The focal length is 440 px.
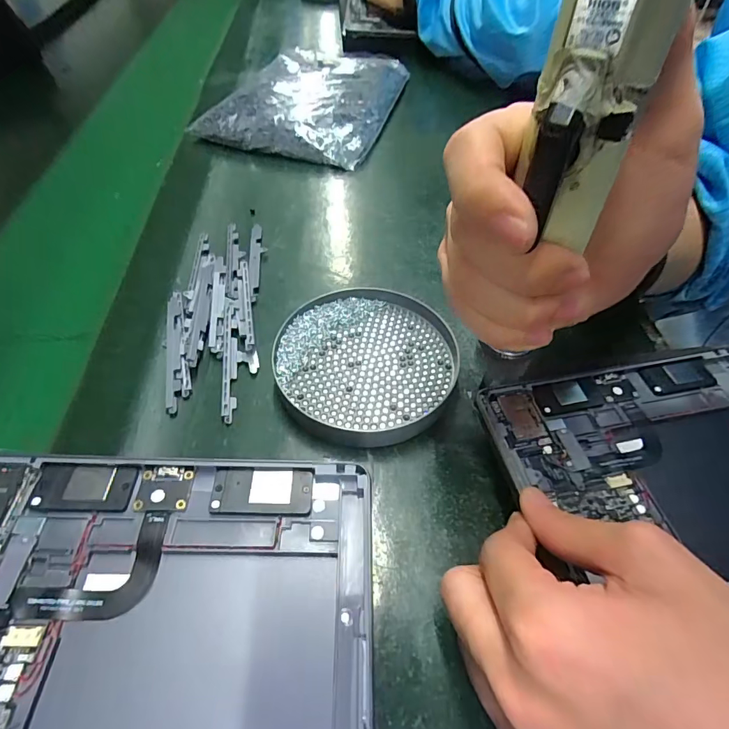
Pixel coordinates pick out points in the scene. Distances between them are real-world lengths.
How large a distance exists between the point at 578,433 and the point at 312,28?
2.732ft

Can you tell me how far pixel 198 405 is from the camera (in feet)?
0.889

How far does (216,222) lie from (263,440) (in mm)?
224

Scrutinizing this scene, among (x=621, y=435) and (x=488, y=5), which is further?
(x=488, y=5)

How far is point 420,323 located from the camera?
12.08 inches

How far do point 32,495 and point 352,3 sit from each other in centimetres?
89.6

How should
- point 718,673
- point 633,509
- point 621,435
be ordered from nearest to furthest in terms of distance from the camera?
point 718,673
point 633,509
point 621,435

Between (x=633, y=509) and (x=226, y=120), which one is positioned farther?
(x=226, y=120)

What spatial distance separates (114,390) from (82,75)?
64.5 cm

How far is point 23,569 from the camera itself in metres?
0.158

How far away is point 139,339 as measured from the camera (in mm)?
297

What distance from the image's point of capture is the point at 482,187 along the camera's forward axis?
0.441 ft

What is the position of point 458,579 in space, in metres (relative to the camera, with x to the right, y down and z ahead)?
(0.038, 0.086, 0.176)

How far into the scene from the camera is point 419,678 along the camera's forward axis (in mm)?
185

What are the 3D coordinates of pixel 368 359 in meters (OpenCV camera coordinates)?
(0.002, -0.003, 0.286)

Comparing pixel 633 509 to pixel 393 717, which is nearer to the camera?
pixel 393 717

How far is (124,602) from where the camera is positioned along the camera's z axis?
156 millimetres

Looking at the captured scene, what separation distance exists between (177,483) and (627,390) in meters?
0.241

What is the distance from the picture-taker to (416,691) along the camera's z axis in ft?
0.599

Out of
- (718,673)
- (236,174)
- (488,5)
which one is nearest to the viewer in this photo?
(718,673)

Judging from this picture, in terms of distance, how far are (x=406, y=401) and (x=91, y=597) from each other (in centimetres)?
17.5

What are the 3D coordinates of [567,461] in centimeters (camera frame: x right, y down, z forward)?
(10.3, 4.9, 22.4)

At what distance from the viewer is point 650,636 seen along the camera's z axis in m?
0.125
